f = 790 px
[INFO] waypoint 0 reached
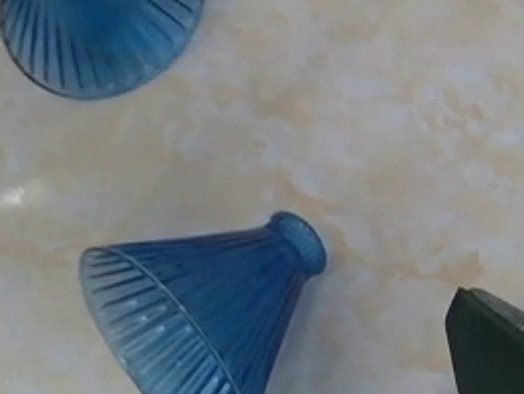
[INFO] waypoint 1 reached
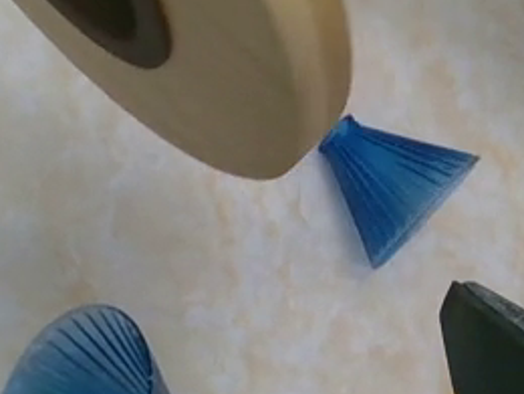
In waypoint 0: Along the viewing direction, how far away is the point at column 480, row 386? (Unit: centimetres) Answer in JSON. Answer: {"estimate_cm": 13.5}
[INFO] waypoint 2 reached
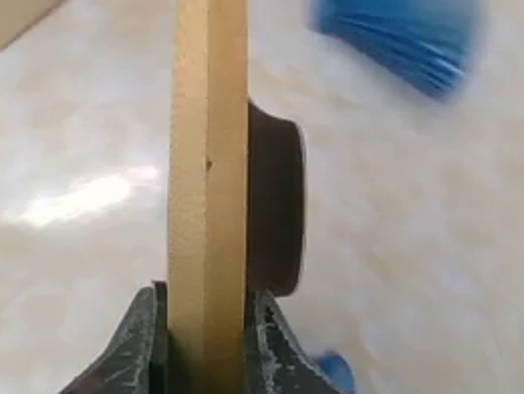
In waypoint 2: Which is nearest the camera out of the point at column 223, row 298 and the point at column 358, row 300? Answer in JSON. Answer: {"estimate": "point at column 223, row 298"}
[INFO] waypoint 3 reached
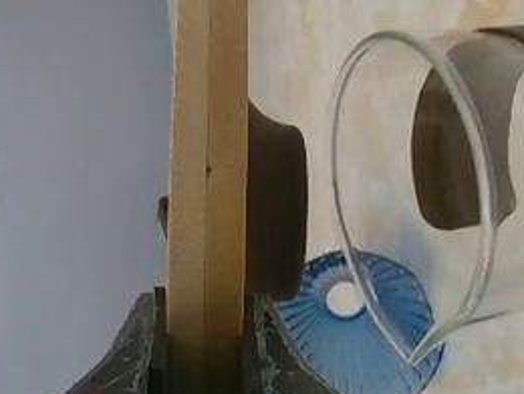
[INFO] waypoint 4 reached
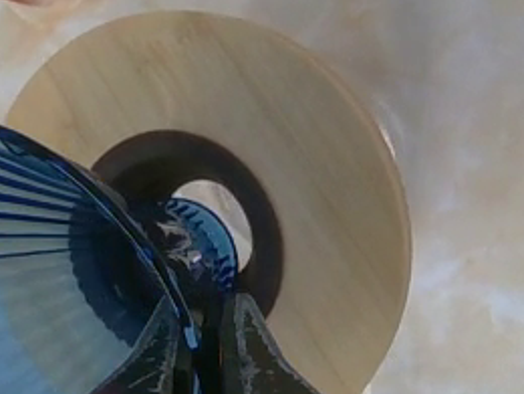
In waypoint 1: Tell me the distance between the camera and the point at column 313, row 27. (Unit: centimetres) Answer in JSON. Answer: {"estimate_cm": 10.5}
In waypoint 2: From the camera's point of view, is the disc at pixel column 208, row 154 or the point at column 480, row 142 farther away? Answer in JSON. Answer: {"estimate": "point at column 480, row 142"}
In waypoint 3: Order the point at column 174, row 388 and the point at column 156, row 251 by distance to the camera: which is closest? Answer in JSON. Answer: {"estimate": "point at column 174, row 388"}
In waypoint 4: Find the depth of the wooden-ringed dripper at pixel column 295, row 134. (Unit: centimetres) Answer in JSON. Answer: {"estimate_cm": 18.9}
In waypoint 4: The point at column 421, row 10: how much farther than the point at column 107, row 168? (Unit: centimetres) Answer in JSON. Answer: {"estimate_cm": 10.8}
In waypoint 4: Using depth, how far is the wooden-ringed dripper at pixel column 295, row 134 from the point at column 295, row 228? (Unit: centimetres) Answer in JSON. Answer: {"estimate_cm": 2.3}
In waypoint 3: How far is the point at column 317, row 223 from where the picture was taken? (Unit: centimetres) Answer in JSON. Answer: {"estimate_cm": 56.6}
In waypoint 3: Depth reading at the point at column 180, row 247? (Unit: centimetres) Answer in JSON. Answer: {"estimate_cm": 11.8}
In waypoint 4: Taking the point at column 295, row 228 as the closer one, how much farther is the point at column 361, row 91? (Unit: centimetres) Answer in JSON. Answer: {"estimate_cm": 13.5}
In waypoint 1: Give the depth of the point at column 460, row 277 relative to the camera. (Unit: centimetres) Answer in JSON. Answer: {"estimate_cm": 56.3}
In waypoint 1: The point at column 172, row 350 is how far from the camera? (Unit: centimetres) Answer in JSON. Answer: {"estimate_cm": 42.7}
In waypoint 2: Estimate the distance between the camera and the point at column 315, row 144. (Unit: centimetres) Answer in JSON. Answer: {"estimate_cm": 45.3}
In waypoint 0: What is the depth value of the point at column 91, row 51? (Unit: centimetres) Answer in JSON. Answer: {"estimate_cm": 38.0}
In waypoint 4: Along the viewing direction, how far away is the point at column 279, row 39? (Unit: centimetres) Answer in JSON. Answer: {"estimate_cm": 18.8}
